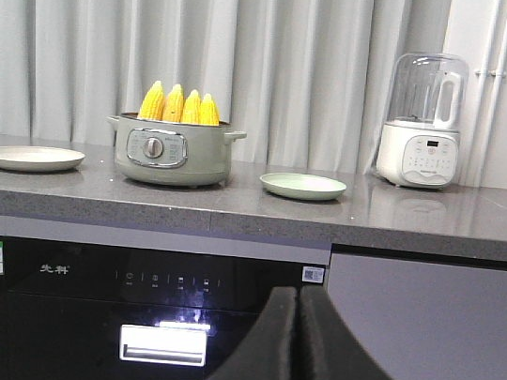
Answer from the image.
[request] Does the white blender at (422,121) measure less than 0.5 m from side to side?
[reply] Yes
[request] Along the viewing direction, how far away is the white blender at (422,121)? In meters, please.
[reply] About 1.315 m
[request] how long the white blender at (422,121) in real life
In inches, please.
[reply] About 14.0 in
